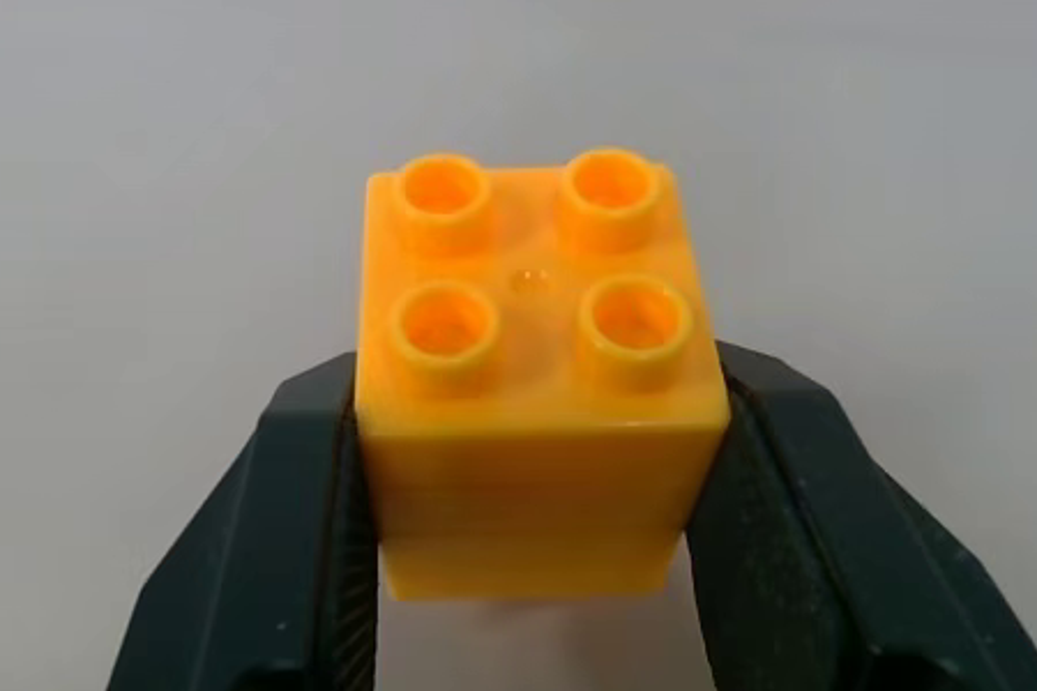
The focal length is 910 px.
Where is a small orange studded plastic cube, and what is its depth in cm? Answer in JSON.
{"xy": [542, 404], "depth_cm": 7.6}
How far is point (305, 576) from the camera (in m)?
0.062
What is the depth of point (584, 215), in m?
0.084
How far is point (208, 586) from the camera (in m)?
0.063
